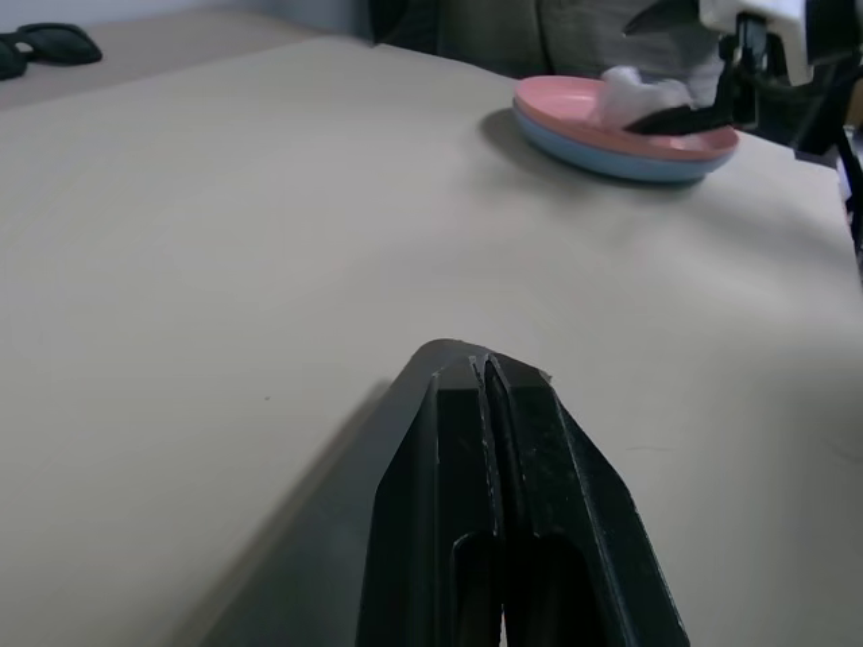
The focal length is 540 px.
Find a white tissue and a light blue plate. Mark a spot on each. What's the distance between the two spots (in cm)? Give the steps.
White tissue: pixel (627, 100), depth ≈ 41.2 cm
Light blue plate: pixel (618, 165), depth ≈ 38.9 cm
Offset across the image ≈ 6.0 cm
Depth offset = 41.2 − 38.9 = 2.3 cm
Distance = √(offset across the image² + depth offset²) = √(6.0² + 2.3²) = 6.4 cm
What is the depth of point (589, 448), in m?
0.07
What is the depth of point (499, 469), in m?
0.07
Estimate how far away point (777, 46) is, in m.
0.31
